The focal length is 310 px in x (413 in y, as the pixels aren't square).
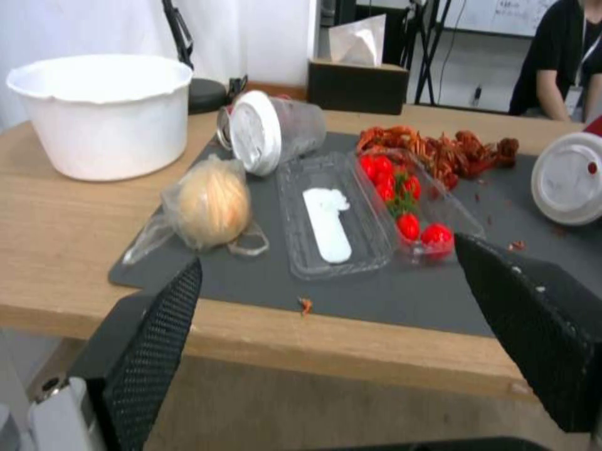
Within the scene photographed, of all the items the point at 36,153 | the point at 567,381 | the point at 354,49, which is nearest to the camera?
the point at 567,381

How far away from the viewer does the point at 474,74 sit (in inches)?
108.80

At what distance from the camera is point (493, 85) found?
9.152ft

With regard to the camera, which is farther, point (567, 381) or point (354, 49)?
point (354, 49)

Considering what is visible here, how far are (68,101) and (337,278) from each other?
1.120 feet

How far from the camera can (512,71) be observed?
2721 mm

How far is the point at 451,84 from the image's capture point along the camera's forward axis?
9.224ft

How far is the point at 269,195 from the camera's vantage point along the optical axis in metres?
0.42

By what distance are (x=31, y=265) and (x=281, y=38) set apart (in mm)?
629

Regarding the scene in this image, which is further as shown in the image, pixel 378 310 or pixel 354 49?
pixel 354 49

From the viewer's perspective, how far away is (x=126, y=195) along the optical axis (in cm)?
40.0

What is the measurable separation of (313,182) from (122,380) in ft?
1.26

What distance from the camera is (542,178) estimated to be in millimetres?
423

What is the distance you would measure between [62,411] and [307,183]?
0.39 metres

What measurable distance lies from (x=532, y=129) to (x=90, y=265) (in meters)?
0.93

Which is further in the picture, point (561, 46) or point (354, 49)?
point (561, 46)

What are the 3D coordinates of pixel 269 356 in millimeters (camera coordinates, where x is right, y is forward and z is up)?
(-25, 256, -79)

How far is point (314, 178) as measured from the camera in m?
0.45

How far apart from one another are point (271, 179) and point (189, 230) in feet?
0.54

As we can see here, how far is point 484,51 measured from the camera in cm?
267.9

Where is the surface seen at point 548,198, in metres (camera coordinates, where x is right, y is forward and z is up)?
(0.342, 0.419, 0.032)

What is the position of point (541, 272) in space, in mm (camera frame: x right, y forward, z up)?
(68, 86, -9)

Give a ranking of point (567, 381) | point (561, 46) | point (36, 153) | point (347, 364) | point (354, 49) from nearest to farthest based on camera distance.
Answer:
point (567, 381), point (347, 364), point (36, 153), point (354, 49), point (561, 46)
